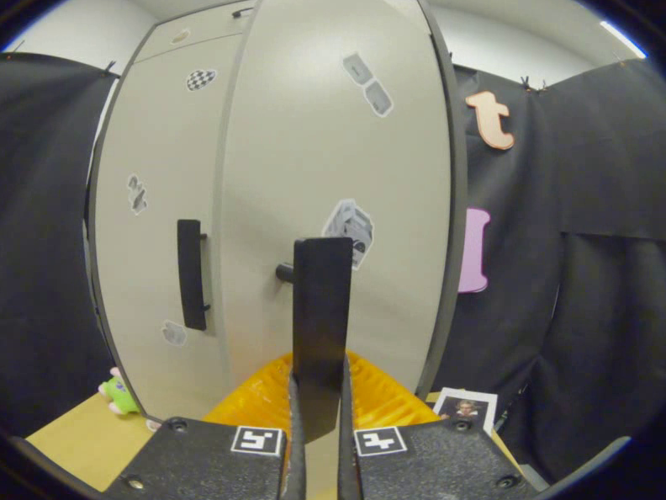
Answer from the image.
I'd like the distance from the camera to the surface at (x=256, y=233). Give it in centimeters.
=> 27.2
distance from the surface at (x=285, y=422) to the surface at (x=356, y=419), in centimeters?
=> 2.5
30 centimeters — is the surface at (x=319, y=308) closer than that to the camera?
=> Yes
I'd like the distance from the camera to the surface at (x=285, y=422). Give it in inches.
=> 3.0
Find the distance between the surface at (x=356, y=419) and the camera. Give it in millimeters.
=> 79
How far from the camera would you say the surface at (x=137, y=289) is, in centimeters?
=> 31.2
